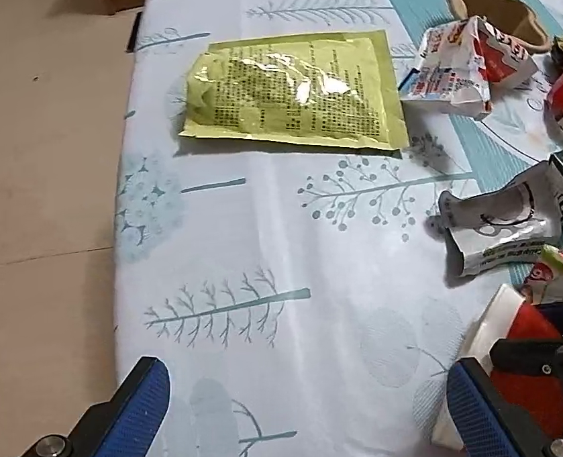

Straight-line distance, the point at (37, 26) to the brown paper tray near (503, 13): 187 cm.
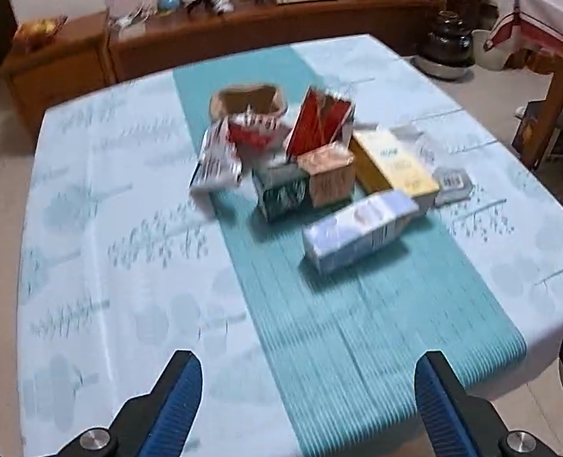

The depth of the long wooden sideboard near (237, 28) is 171 cm.
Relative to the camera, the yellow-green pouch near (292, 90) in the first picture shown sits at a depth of 27 cm.
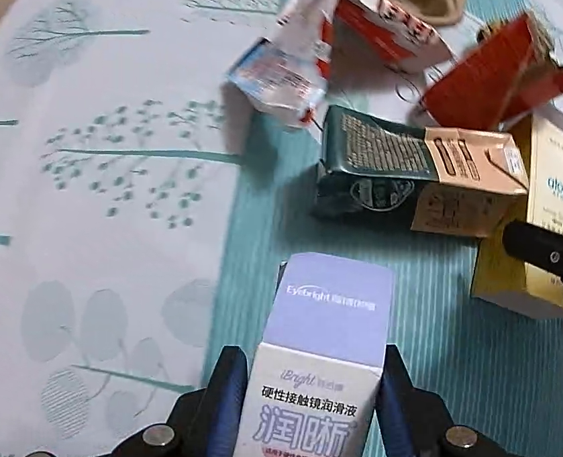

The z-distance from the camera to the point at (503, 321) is 21 cm.
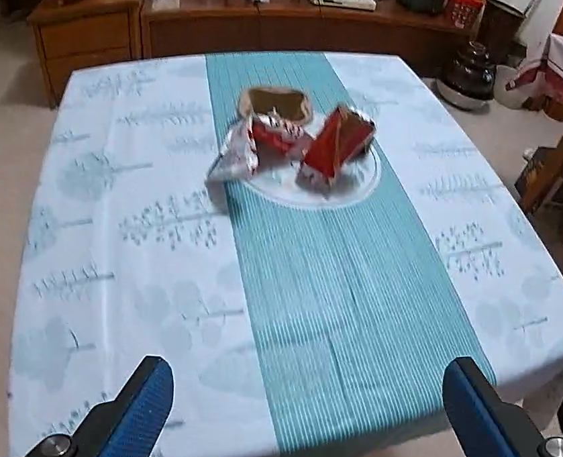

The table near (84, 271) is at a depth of 39 cm.
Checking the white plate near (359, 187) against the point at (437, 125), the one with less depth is the white plate near (359, 187).
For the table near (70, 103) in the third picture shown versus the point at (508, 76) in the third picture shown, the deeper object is the table near (70, 103) in the third picture shown.
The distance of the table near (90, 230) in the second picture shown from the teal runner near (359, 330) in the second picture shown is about 32 cm.
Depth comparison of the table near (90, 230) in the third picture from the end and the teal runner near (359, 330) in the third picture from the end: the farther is the table.
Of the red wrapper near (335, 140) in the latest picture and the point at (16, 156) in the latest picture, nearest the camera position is the red wrapper near (335, 140) in the latest picture.
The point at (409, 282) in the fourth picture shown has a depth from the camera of 42 cm.
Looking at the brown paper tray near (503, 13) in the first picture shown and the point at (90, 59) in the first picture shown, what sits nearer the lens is the brown paper tray near (503, 13) in the first picture shown.
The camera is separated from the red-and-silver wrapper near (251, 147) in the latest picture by 45 cm.
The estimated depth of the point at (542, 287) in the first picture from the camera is 22 cm.
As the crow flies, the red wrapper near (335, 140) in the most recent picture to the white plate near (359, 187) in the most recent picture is 8 cm.
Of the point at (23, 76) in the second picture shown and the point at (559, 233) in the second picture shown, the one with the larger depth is the point at (23, 76) in the second picture shown.
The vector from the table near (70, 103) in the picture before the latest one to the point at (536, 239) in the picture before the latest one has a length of 28 cm.
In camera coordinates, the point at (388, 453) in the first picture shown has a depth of 19 cm.
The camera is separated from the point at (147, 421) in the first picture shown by 10 cm.
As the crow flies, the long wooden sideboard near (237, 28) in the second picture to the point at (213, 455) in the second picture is 180 cm.
